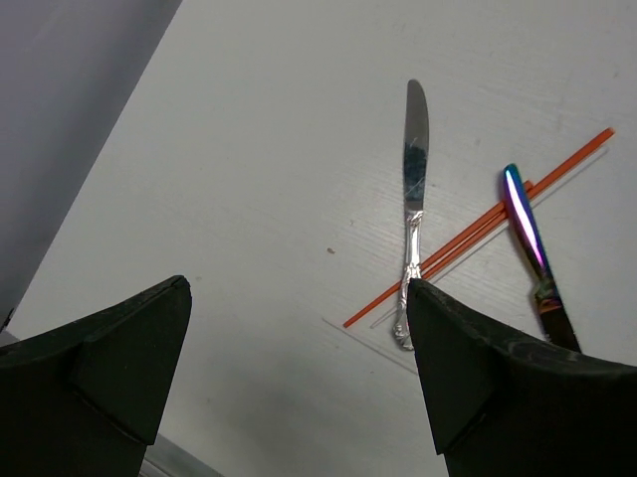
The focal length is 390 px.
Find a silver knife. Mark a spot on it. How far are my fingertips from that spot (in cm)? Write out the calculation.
Where the fingertips would meet: pixel (296, 286), depth ≈ 14.9 cm
Silver knife: pixel (416, 121), depth ≈ 33.5 cm
Ahead = object depth - fingertip depth = 33.5 - 14.9 = 18.6 cm
Right of the fingertips ≈ 9.6 cm
Down from the fingertips ≈ -12.1 cm
Distance = √(ahead² + right² + down²) = √(18.6² + 9.6² + (-12.1)²) = 24.2 cm
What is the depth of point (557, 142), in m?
0.31
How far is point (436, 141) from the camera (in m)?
0.33
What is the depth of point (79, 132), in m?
0.39
